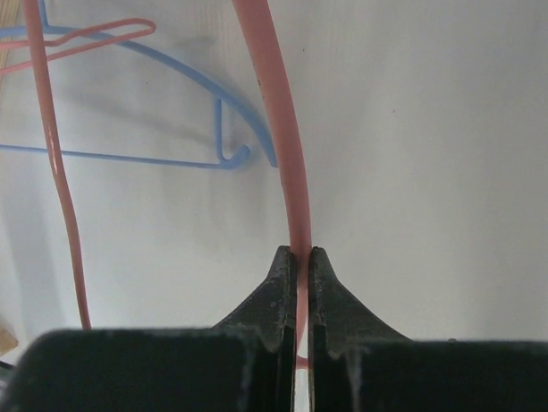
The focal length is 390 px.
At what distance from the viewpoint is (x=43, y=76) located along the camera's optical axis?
1.325 feet

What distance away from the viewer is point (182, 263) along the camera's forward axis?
40.9 cm

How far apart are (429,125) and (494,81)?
0.050 metres

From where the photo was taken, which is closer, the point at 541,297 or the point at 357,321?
the point at 357,321

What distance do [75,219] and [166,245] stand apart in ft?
0.413

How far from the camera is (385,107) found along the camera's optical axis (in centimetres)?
28.0

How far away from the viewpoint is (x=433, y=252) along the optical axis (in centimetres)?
29.5

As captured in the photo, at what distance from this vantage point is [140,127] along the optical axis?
1.249 feet

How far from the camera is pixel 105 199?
1.401ft

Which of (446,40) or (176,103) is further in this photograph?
(176,103)

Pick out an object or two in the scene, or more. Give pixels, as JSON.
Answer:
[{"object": "blue hanger", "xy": [206, 81]}, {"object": "thin pink-red wire hanger", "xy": [51, 128]}, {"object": "thick pink hanger", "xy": [270, 83]}]

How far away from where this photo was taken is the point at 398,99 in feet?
0.901

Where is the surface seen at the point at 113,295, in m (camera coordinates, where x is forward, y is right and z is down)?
(0.467, -0.186, 0.104)

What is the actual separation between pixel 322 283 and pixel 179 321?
1.209 feet

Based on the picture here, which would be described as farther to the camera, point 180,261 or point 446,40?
point 180,261

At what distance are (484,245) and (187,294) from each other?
0.294 metres

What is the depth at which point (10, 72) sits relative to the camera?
1.417 ft

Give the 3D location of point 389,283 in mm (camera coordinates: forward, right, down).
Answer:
(318, 98, 65)
